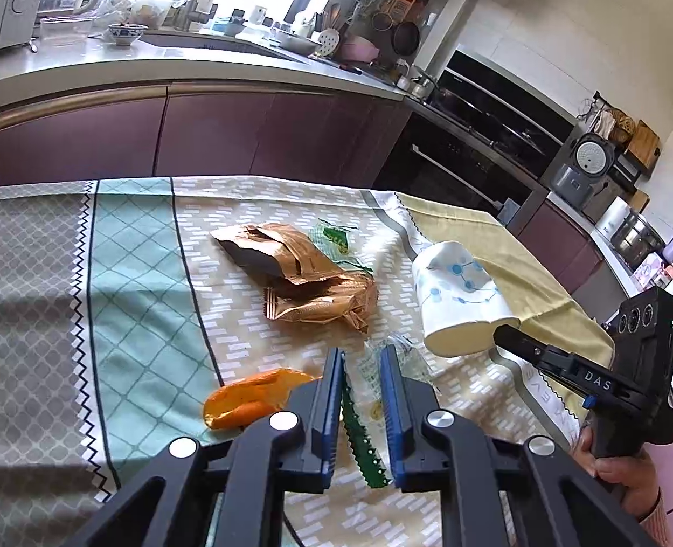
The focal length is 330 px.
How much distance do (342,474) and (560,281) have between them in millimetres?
1762

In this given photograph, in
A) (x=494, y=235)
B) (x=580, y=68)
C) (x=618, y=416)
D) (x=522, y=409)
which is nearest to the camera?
(x=618, y=416)

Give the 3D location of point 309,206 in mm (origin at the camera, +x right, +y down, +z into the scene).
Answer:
(-34, -85, 414)

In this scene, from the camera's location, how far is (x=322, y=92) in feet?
3.179

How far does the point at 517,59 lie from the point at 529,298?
199.7 centimetres

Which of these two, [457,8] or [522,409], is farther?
[457,8]

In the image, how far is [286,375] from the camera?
20.3cm

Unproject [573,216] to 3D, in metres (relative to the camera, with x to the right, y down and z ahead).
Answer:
(1.233, -0.302, 1.401)

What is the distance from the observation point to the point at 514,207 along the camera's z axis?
1.551 meters

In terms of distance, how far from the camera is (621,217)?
1.259 m

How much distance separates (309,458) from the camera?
7.2 centimetres

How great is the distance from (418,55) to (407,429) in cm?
235.9

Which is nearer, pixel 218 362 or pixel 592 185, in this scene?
pixel 218 362

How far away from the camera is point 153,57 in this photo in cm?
42.6

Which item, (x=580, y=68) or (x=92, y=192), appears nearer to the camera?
(x=92, y=192)

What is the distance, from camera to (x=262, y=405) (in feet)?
0.614

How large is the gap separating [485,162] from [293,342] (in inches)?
66.49

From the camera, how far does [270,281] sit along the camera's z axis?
0.922 feet

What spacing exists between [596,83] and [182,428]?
8.300ft

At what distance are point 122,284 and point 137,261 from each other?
0.033 meters

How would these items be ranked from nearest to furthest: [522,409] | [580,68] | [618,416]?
[618,416]
[522,409]
[580,68]

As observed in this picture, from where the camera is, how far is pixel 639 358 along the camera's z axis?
17.2 cm

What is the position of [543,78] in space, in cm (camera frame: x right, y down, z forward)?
(131.1, -126.9, 156.7)
